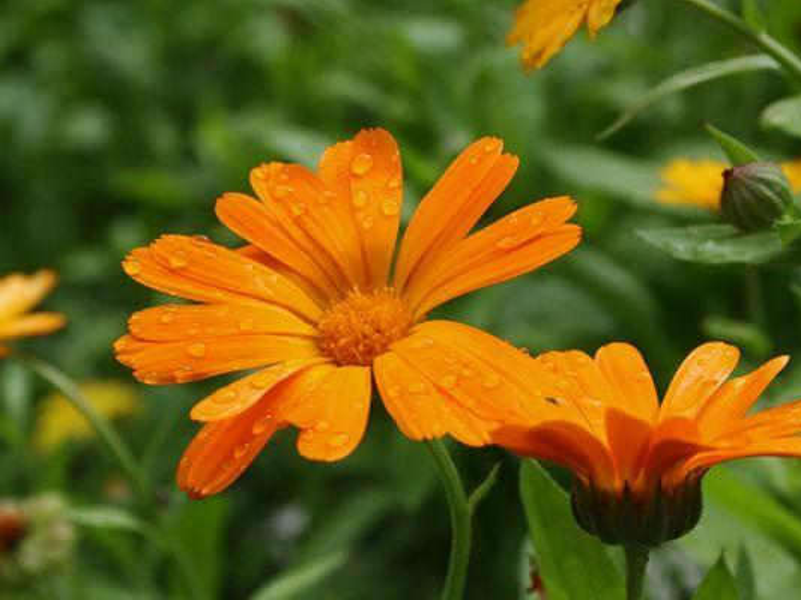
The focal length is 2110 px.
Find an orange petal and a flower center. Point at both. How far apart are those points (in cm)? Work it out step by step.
Orange petal: at (208, 357), depth ≈ 24.7 cm
Flower center: at (364, 325), depth ≈ 26.7 cm
Difference in the image plane ≈ 1.8 cm
Depth difference = 26.7 - 24.7 = 2.0 cm
Distance = √(difference in the image plane² + depth difference²) = √(1.8² + 2.0²) = 2.7 cm
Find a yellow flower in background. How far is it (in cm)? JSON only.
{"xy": [711, 181], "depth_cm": 44.3}
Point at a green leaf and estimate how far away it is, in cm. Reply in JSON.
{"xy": [726, 245], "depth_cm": 28.5}
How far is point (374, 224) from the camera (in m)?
0.273
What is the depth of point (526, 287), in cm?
48.3
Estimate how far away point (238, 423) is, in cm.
24.1
